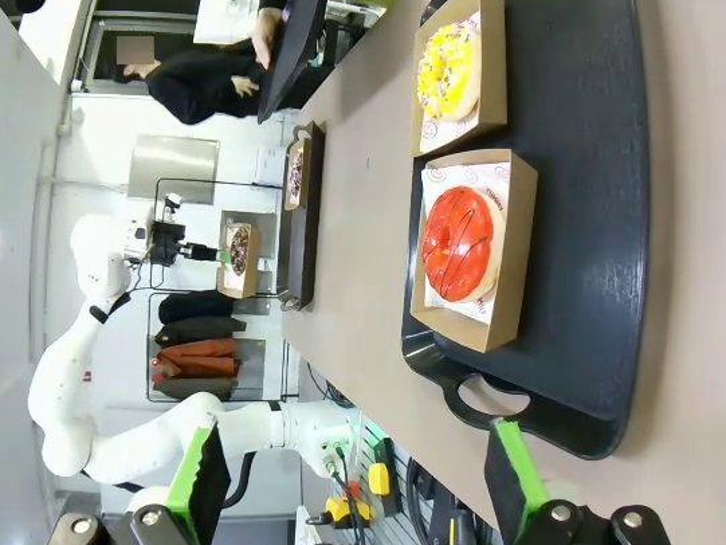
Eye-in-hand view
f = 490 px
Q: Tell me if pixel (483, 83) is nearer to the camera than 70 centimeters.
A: yes
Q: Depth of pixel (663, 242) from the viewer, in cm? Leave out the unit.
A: 23.7
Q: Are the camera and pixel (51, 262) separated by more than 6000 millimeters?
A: no
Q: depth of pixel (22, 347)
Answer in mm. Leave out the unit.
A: 3271
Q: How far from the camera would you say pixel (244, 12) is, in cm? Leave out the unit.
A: 300.4
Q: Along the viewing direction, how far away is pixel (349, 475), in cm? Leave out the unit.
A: 103.0
